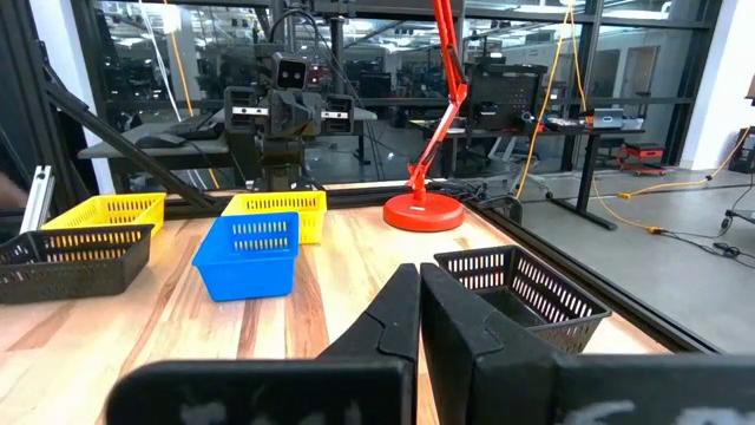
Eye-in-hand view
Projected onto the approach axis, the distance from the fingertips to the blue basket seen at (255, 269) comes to 29 cm.
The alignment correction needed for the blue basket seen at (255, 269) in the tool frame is 16 cm left and 16 cm down.
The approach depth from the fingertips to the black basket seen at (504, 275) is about 33 cm.
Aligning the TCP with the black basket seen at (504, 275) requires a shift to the right.
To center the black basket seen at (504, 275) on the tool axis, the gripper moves 14 cm right and 19 cm down.
